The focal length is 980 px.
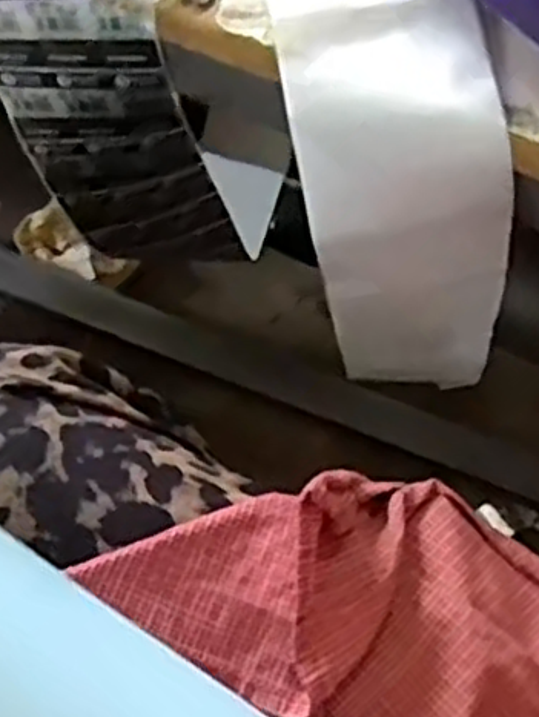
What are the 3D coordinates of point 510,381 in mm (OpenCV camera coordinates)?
(220, 20, 916)

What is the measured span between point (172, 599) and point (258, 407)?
0.539 m

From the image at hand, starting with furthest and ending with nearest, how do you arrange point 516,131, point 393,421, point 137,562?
point 393,421
point 516,131
point 137,562

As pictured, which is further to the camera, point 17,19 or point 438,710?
point 17,19

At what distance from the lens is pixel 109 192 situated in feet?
1.988

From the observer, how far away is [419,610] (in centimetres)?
42.9

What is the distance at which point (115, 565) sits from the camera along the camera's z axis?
39.7 cm

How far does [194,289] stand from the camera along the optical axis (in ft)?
3.040

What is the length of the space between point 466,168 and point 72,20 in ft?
0.675

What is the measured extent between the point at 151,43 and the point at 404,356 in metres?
0.263

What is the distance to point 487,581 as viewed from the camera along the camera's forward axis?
461 millimetres

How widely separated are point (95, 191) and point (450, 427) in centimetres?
41.4

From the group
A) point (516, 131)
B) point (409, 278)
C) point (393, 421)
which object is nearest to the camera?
point (516, 131)

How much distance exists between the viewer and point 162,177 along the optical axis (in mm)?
595

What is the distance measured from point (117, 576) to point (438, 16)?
11.62 inches

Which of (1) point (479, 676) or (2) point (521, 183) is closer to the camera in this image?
(1) point (479, 676)

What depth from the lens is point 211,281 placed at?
36.81 inches

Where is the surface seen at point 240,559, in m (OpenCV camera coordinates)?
(-0.012, 0.082, 0.409)

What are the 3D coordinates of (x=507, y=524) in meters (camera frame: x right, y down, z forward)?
(0.217, 0.151, 0.921)

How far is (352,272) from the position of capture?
0.512m

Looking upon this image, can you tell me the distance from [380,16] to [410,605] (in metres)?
0.270

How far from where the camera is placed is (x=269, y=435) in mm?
949

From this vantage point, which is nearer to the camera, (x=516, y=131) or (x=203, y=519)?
(x=203, y=519)
